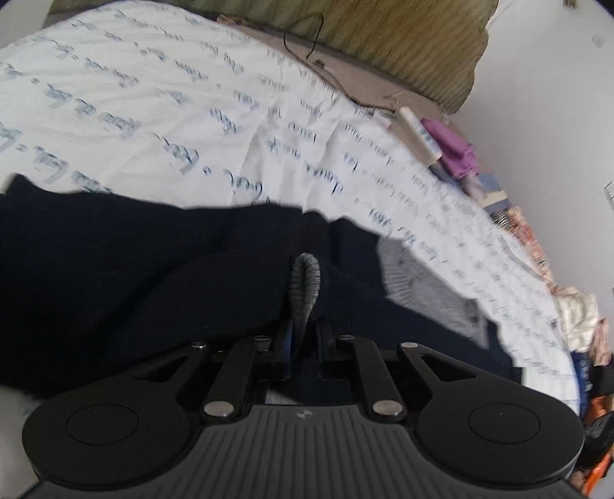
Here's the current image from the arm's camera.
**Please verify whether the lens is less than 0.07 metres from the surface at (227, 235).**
Nope.

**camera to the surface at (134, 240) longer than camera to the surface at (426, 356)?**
Yep.

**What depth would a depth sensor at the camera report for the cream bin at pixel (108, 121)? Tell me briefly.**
I can't spot any cream bin.

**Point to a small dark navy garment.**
(134, 276)

